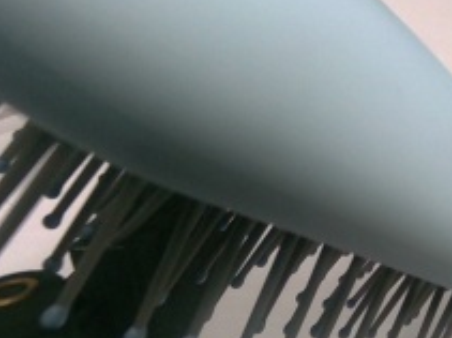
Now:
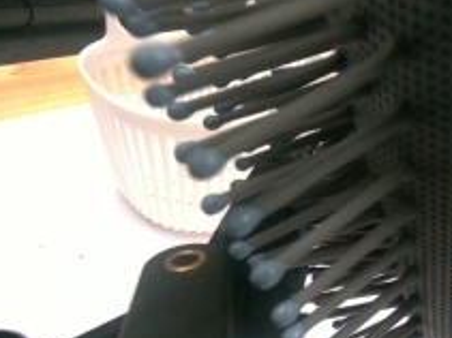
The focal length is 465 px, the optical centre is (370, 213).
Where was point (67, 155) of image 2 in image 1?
out of view
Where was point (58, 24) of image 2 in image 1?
out of view
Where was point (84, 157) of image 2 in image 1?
out of view
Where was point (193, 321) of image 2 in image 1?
on the gripper
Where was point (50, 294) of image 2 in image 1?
out of view
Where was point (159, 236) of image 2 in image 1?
out of view
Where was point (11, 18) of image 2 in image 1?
out of view
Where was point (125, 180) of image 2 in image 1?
out of view
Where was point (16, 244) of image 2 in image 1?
out of view
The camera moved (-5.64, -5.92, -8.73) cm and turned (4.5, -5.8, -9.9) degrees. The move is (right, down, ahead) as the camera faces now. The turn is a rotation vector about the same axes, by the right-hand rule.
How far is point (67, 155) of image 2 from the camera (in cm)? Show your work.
Match in image 1: out of view, so can't triangulate
Estimated depth ≈ 31.2 cm
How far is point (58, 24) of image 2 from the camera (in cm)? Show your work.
Match in image 1: out of view, so can't triangulate
Estimated depth ≈ 151.9 cm
